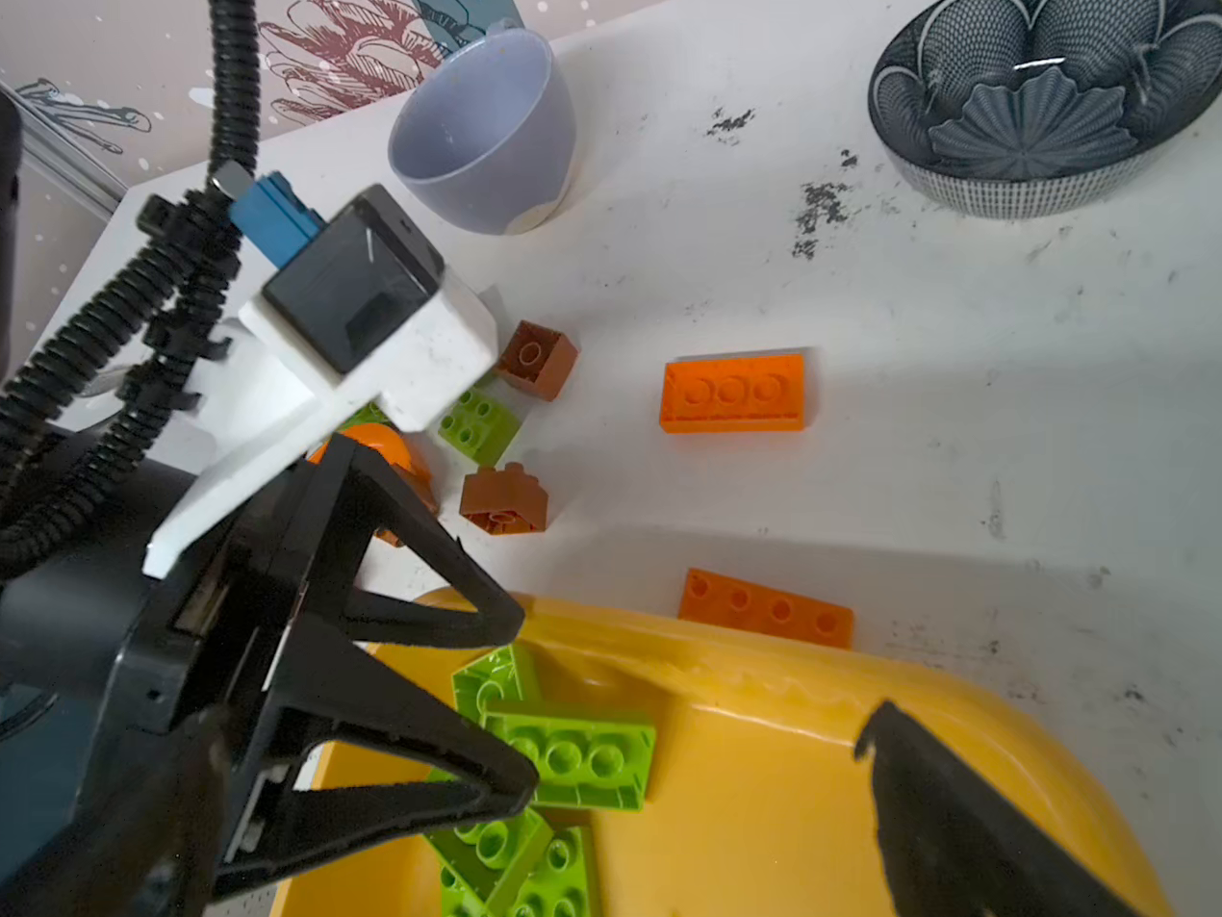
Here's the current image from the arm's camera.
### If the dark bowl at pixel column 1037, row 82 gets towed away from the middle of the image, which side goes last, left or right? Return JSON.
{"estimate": "left"}

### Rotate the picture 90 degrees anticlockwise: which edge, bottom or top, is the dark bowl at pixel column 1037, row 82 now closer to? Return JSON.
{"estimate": "top"}

